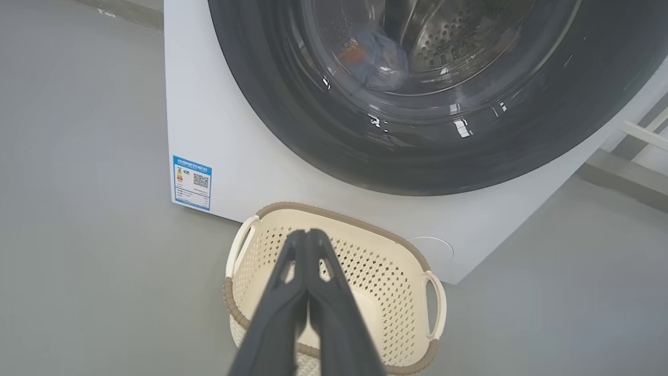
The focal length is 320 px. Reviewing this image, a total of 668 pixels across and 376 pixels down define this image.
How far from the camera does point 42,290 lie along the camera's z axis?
42.6cm

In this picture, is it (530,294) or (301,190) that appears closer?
(301,190)

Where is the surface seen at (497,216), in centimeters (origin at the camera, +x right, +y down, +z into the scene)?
(25.7, 4.5, 52.2)

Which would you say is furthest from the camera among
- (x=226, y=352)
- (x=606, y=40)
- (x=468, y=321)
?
(x=468, y=321)

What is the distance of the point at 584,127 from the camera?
36.8cm

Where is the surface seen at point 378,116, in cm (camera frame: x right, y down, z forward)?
(5.9, -9.5, 43.5)

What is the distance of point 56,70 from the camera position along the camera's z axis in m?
0.732

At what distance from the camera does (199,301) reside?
19.19 inches

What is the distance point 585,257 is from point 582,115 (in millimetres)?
704

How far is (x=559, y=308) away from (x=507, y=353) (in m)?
0.218

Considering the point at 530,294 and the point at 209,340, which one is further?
the point at 530,294

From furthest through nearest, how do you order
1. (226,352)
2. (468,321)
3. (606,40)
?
(468,321)
(226,352)
(606,40)

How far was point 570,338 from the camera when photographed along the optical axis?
2.156ft

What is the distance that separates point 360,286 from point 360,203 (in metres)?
0.158

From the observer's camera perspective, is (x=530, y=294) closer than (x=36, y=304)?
No

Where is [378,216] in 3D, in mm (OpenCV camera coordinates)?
(73, 50, 546)

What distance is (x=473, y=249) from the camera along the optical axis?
57.6cm

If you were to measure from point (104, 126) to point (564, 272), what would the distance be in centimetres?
112.9

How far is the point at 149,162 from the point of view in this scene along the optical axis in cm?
65.0

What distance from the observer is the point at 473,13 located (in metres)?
0.369

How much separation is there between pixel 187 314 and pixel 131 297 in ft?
0.285

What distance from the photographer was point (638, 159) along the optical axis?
139.0 cm
